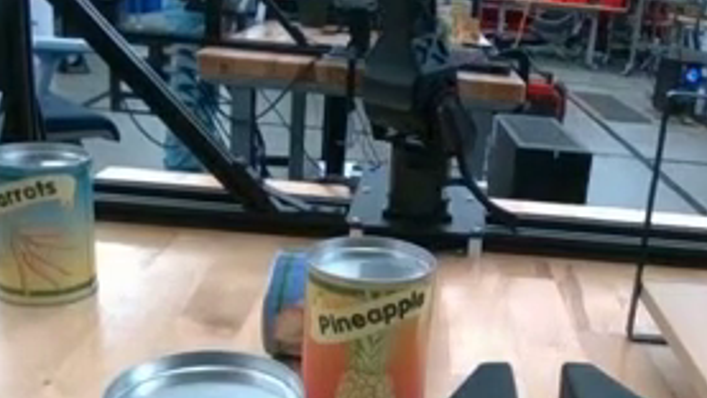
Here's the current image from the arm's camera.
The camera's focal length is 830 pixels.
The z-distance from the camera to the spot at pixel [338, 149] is 2.24 metres.
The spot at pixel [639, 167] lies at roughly 3.56 metres from the camera.
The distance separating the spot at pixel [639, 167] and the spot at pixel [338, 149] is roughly 1.85 metres.
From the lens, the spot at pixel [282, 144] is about 2.38 metres away.
